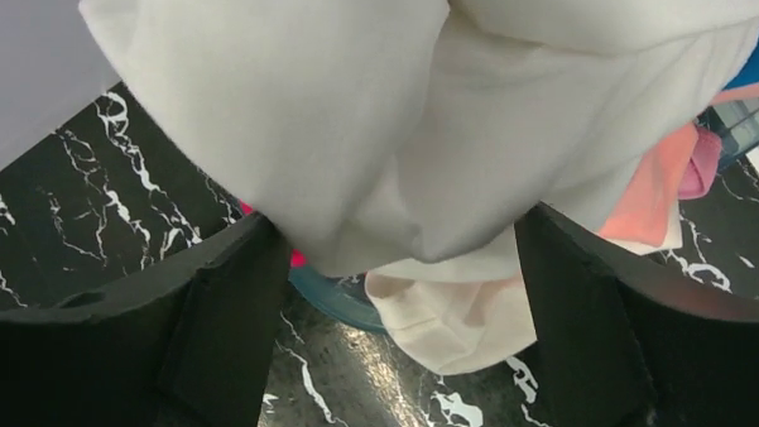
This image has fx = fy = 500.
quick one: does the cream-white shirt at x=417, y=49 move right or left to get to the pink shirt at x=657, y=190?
Right
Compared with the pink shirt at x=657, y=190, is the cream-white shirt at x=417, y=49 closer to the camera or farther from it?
Closer
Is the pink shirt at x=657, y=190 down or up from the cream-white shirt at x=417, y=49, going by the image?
Down
